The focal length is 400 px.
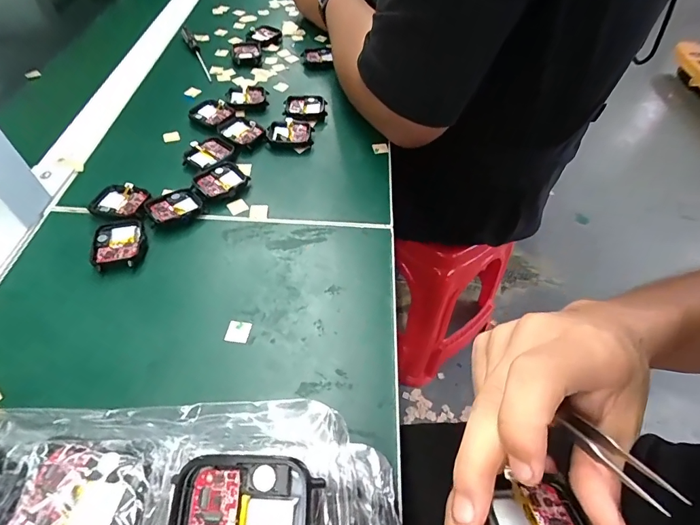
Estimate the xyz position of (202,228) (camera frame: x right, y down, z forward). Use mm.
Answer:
(-126, -29, 339)

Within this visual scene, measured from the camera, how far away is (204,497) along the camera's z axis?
0.413ft

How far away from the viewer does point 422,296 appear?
0.834 m

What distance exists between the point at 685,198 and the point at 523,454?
176.6 cm

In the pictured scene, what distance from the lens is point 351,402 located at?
256 millimetres

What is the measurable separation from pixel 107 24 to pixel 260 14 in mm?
1283

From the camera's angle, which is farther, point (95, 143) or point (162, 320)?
point (95, 143)

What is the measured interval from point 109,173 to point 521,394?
0.397 metres

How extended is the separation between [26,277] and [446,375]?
3.101 feet

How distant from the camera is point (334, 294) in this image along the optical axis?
0.305 m

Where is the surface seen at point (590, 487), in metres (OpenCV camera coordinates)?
(0.102, 0.095, 0.170)

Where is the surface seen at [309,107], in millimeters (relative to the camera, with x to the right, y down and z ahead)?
(-45, -172, 443)

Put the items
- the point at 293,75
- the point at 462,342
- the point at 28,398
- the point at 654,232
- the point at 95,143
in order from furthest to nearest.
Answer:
the point at 654,232
the point at 462,342
the point at 293,75
the point at 95,143
the point at 28,398

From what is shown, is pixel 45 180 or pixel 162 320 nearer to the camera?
pixel 162 320

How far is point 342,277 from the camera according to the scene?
0.314 meters

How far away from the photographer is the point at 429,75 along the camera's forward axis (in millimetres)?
406

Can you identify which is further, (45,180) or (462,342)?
(462,342)

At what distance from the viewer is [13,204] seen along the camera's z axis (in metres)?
0.315

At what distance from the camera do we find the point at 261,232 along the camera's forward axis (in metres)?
0.340

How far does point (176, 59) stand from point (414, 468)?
0.605m

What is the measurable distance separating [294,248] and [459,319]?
0.942 metres

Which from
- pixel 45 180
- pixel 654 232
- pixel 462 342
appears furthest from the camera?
pixel 654 232

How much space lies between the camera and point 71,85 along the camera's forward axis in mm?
1578
